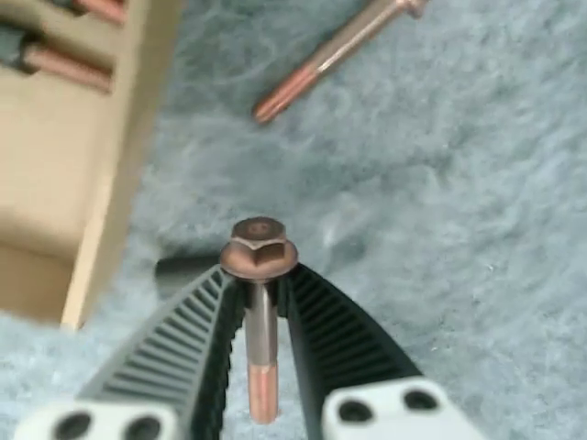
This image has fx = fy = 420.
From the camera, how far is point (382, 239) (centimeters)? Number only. 17.9
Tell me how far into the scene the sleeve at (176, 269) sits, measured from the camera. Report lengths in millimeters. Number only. 178
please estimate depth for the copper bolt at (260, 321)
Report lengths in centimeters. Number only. 12.2
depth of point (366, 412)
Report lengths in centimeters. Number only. 7.5
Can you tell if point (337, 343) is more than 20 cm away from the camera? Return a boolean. false
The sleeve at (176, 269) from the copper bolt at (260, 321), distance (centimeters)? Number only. 6.8
